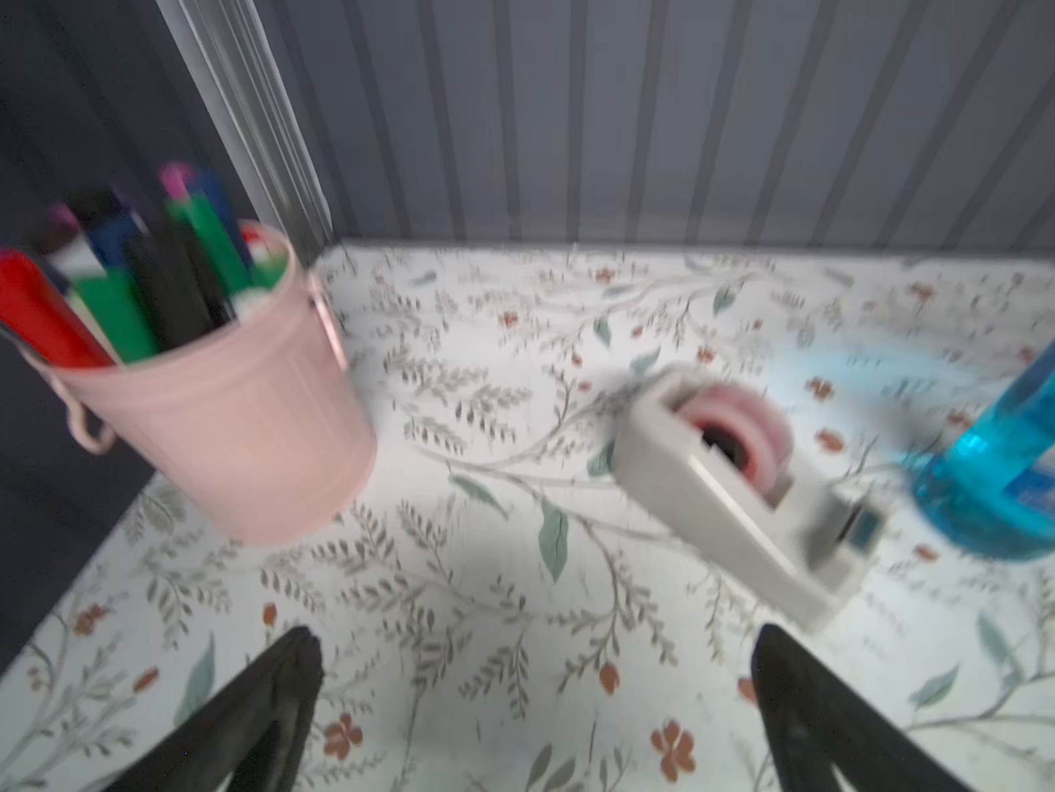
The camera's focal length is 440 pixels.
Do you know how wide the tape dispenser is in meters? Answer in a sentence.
I'd say 0.064 m.

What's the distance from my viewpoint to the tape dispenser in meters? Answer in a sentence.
The depth is 0.194 m.

